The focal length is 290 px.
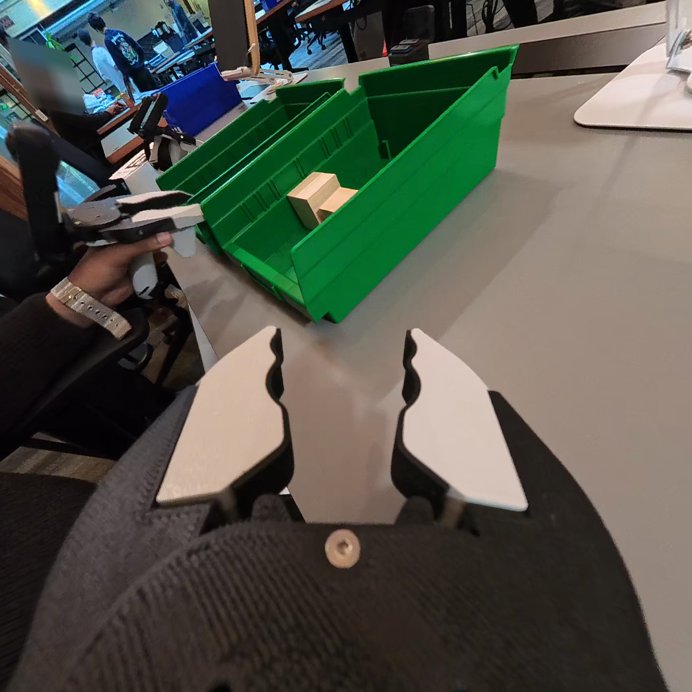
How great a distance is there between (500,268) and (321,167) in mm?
283

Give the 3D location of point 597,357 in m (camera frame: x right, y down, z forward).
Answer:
(0.167, 0.008, 0.194)

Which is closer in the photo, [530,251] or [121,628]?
[121,628]

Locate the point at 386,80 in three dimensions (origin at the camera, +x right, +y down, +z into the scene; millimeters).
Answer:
(51, -330, 365)

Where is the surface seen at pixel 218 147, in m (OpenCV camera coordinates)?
(-0.228, -0.356, 0.527)

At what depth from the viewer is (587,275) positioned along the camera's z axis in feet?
0.749

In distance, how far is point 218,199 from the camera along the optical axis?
34.9 centimetres

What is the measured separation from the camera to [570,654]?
0.131 ft

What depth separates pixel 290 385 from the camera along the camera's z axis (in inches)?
10.92

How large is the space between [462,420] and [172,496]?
73 mm

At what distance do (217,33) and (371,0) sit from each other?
1.580 m

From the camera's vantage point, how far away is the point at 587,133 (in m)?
0.315

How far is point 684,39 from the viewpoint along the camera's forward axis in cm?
29.6

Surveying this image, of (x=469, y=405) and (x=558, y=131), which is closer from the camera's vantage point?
(x=469, y=405)

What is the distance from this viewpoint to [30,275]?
96.2cm

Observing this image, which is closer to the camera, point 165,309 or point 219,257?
point 219,257

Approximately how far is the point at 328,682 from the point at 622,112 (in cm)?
49.0

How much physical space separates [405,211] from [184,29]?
22.788 ft

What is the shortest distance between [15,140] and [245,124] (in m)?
0.373

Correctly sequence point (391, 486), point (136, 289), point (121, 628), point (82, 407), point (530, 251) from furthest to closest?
point (82, 407) → point (136, 289) → point (530, 251) → point (391, 486) → point (121, 628)

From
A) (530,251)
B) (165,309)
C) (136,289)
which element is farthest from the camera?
(165,309)

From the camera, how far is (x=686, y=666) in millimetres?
119

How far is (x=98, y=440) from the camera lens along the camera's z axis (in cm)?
42.6
